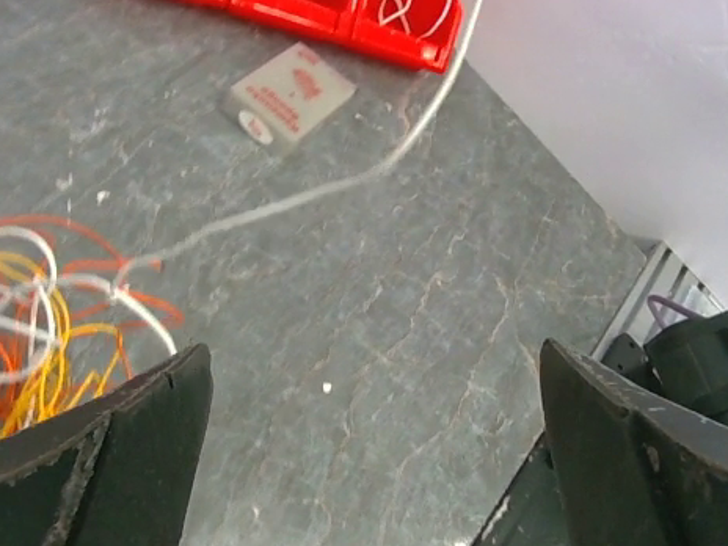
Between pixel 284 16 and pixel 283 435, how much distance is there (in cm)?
38.3

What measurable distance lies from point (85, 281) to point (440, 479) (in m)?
0.28

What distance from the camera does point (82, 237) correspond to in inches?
15.89

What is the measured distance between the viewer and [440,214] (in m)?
0.59

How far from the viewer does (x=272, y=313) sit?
44.3 centimetres

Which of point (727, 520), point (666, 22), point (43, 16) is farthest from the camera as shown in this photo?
point (666, 22)

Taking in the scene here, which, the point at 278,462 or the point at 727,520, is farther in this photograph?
the point at 278,462

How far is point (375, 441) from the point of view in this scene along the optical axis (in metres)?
0.43

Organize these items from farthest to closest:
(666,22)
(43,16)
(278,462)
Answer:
(666,22) → (43,16) → (278,462)

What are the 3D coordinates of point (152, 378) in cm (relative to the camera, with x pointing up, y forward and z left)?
(-2.1, 12.0, 4.1)

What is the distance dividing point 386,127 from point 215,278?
263mm

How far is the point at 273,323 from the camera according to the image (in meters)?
0.44

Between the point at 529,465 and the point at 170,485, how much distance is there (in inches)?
16.39

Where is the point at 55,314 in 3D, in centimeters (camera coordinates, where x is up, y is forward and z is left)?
(-2.5, 36.8, 18.3)

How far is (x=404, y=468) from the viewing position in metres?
0.43

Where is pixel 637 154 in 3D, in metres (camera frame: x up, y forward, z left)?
(0.143, 0.733, -0.331)

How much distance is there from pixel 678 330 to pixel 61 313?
0.43 m

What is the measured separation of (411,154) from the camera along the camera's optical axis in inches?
24.11

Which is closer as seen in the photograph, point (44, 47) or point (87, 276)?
point (87, 276)

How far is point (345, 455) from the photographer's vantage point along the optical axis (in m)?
0.41

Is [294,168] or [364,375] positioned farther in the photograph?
[294,168]

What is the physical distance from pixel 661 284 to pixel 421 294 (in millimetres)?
361

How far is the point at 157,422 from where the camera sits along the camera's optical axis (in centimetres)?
11.5
